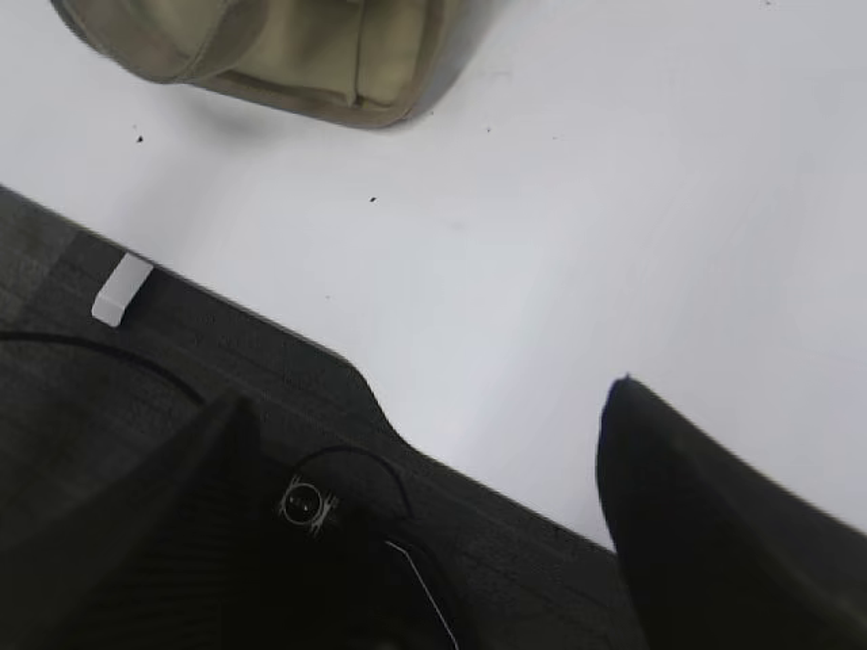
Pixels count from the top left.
How far apart are the jaw tips and the bag near (270, 56)?
10.7 inches.
